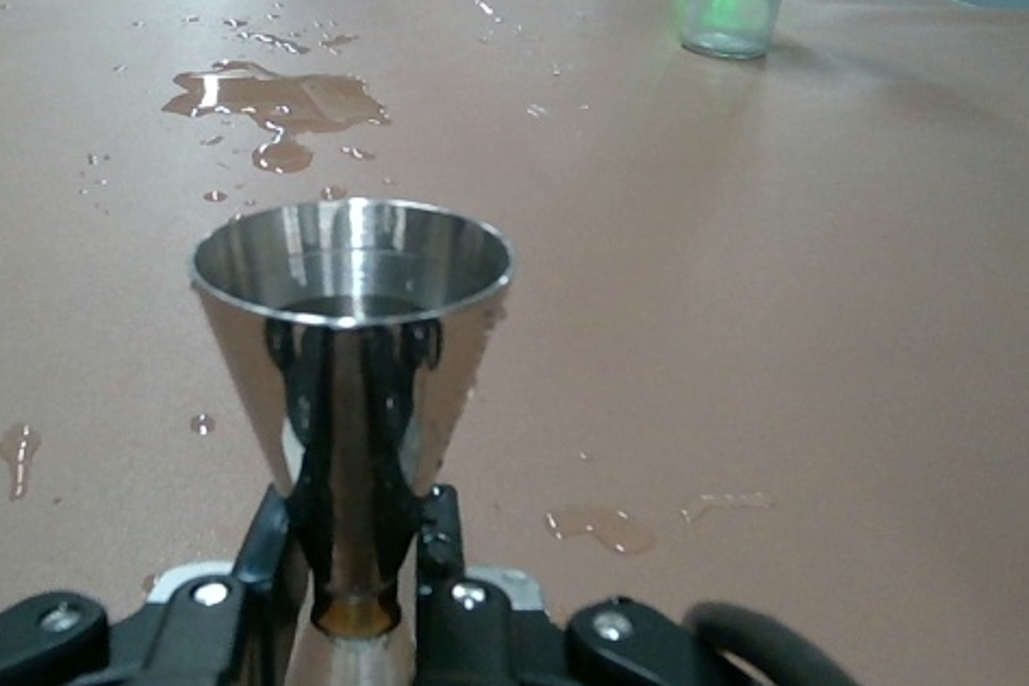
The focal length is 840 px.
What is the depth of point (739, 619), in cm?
11.0
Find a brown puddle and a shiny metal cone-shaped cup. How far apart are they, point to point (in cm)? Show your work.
Brown puddle: at (311, 103), depth ~ 53.3 cm
Shiny metal cone-shaped cup: at (346, 411), depth ~ 10.4 cm
Difference across the image ~ 12.2 cm
Depth difference = 53.3 - 10.4 = 42.9 cm
Distance = sqrt(difference across the image**2 + depth difference**2) = sqrt(12.2**2 + 42.9**2) = 44.6 cm
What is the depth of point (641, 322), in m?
0.331
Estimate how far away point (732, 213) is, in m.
0.420
